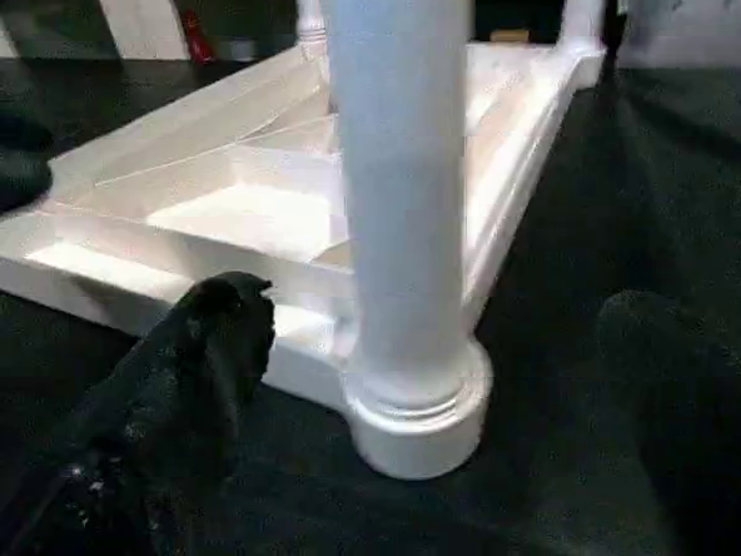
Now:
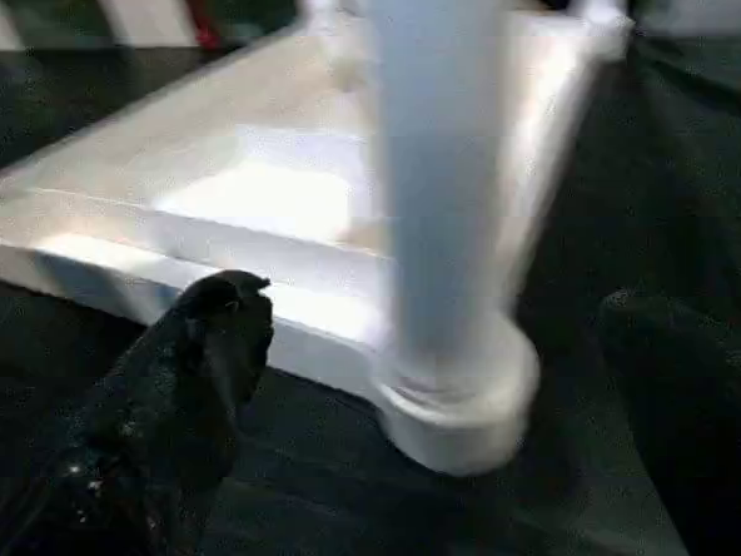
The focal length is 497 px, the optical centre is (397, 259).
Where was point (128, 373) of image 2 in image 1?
on the gripper
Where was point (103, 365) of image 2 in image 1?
[95, 373]
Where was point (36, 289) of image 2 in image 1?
[32, 300]
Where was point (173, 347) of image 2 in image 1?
on the gripper
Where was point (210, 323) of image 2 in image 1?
on the gripper
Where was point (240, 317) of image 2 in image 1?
on the gripper
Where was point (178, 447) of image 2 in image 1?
on the gripper
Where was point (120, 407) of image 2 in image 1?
on the gripper
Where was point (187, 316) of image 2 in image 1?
on the gripper
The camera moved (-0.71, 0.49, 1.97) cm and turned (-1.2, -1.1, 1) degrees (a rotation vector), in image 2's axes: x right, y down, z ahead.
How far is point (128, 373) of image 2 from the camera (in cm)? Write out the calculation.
In image 1: it moves with the camera, so can't triangulate
Depth by eye ≈ 6.8 cm
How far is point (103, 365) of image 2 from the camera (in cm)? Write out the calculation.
In image 1: (95, 373)
Lens distortion: small
Corrected for the turn = (95, 373) rotated by (1.2, 1.1, -1) degrees = (111, 366)
Shift in x = 111 - 103 = 8 px, too small to triangulate
Depth by eye ≈ 25.0 cm
